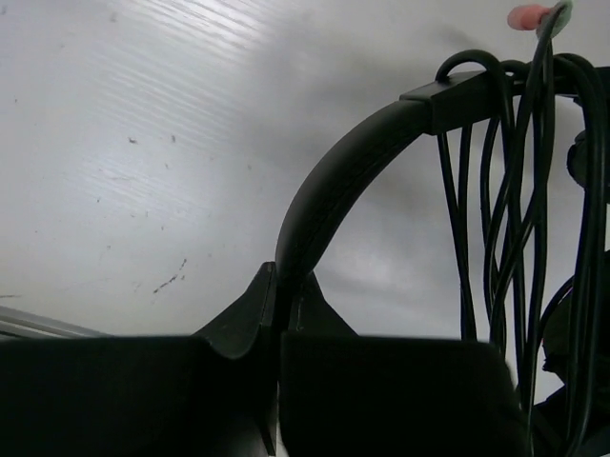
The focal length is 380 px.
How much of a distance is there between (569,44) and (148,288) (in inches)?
12.98

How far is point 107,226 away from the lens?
0.845 ft

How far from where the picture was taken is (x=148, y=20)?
0.680ft

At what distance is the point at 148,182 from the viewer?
24.7 centimetres

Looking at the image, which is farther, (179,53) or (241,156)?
(241,156)

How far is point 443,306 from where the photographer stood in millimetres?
312

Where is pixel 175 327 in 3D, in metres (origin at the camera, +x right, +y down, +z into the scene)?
(-0.104, 0.077, 0.300)

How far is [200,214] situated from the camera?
26.0 cm

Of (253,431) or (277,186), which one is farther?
(277,186)

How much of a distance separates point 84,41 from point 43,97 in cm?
4.3

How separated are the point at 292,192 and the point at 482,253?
15.9cm

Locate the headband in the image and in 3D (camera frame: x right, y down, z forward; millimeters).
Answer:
(335, 186), at (8, -12, 101)

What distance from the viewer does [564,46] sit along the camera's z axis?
23.2cm

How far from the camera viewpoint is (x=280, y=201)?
0.855ft

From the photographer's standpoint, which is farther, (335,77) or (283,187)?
(283,187)

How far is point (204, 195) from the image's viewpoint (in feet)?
0.833

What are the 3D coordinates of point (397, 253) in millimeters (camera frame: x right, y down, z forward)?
(71, 17, 287)

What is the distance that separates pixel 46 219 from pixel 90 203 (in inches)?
1.31
